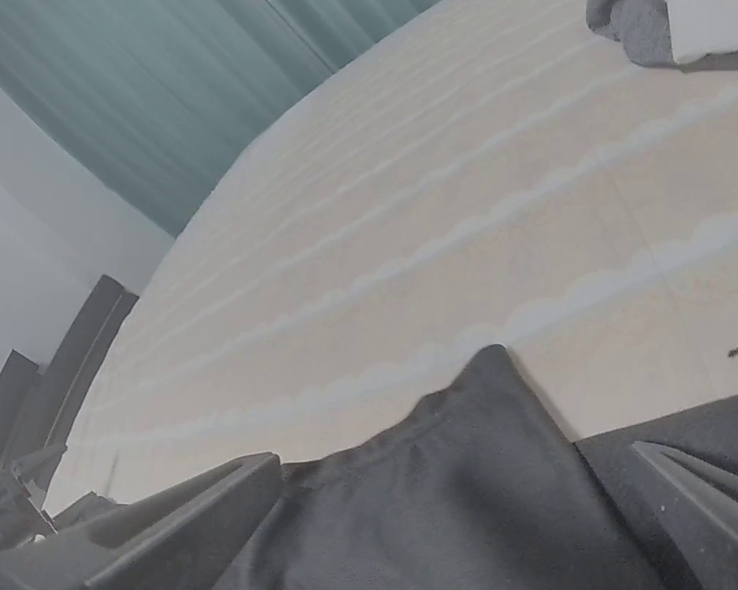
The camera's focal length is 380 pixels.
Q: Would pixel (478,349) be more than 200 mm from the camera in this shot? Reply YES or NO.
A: NO
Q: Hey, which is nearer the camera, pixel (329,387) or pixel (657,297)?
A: pixel (657,297)
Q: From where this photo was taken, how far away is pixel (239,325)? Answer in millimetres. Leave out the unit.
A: 371
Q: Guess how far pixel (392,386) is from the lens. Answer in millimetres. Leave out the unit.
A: 187
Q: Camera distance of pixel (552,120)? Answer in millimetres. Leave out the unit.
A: 214
